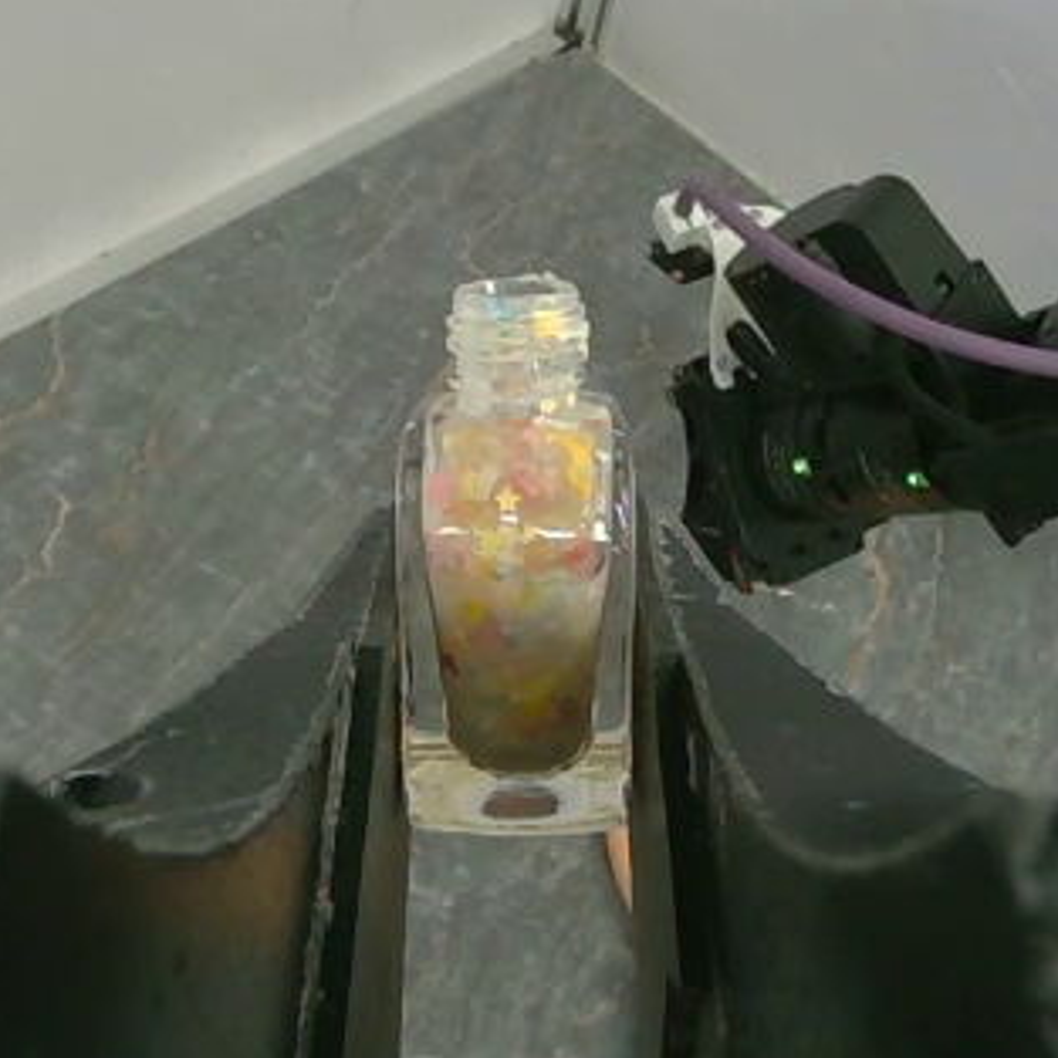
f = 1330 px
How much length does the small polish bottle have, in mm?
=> Approx. 49 millimeters.
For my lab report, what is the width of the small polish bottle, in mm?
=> Approx. 20 millimeters.
